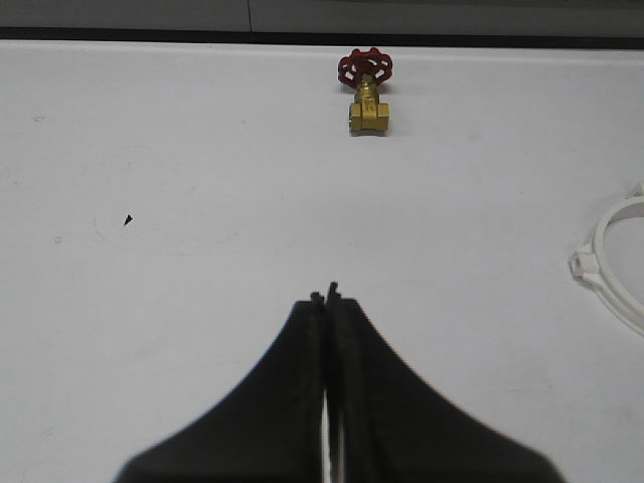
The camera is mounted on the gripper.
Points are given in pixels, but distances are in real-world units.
How long would a straight line from the point at (371,365) to the point at (576,211) be?
=> about 381mm
From where the camera is, is the point at (576,211) the more distant one compared to the point at (574,114)? (yes/no)
=> no
Tell me by how much the point at (422,21) is farther from the camera than the point at (96,463).
=> about 233mm
I'd like the distance from the camera to the point at (52,86).
=> about 482mm
Quick one: depth of the point at (291,228)?
=> about 393mm
How far is the point at (371,365) from where the picture was taken?
=> about 88mm
